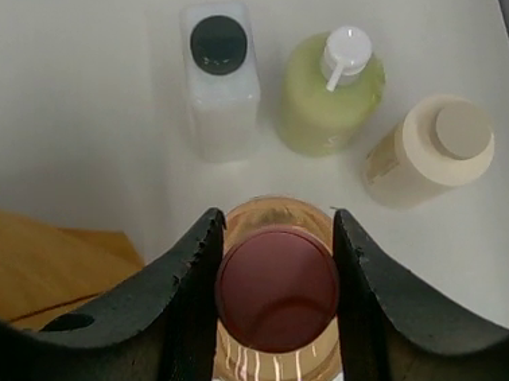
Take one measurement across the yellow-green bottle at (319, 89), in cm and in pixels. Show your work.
Real span ≈ 7.4 cm
Endpoints: (283, 86), (382, 96)
Span in pixels = √((382 - 283)² + (96 - 86)²) = 100 px
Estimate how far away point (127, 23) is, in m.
0.510
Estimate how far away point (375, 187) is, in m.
0.465
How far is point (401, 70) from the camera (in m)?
0.528
